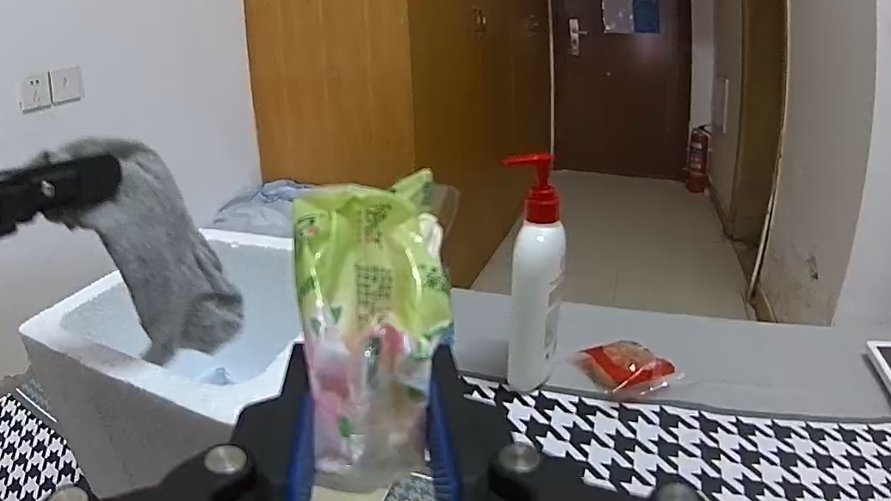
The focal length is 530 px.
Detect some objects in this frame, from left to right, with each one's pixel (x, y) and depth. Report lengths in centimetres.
- white pump bottle: [538, 263]; 39.0 cm
- red snack packet: [621, 368]; 40.5 cm
- red fire extinguisher: [699, 145]; 308.5 cm

